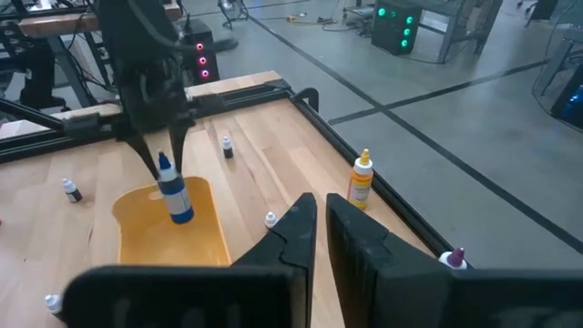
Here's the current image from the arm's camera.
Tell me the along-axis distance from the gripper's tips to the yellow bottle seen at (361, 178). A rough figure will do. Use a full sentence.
Looking down the gripper's axis, the fingertips are behind the yellow bottle seen at (361, 178) by 0.34 m.
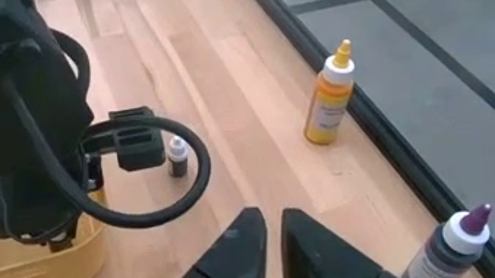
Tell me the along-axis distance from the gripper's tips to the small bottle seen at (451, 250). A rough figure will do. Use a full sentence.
Looking down the gripper's axis, the fingertips are behind the small bottle seen at (451, 250) by 0.20 m.
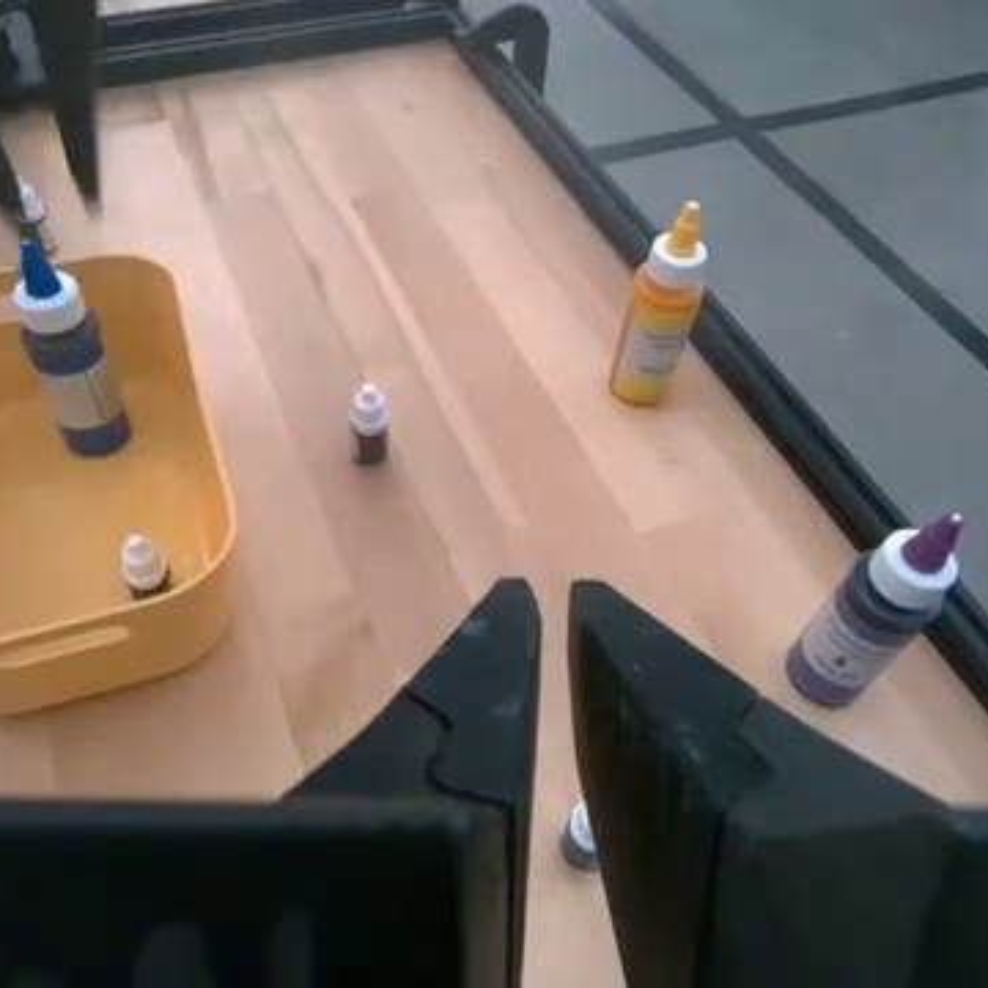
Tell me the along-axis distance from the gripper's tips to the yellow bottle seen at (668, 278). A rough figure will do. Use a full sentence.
Looking down the gripper's axis, the fingertips are behind the yellow bottle seen at (668, 278) by 0.35 m.
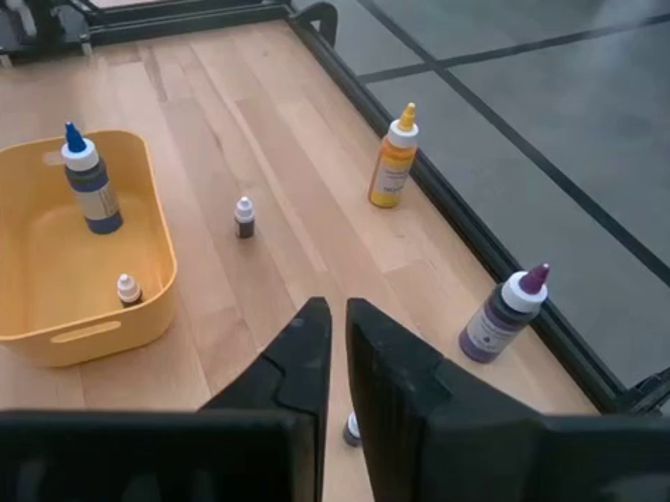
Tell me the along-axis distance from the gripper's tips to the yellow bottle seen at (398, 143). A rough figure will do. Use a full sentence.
Looking down the gripper's axis, the fingertips are behind the yellow bottle seen at (398, 143) by 0.35 m.
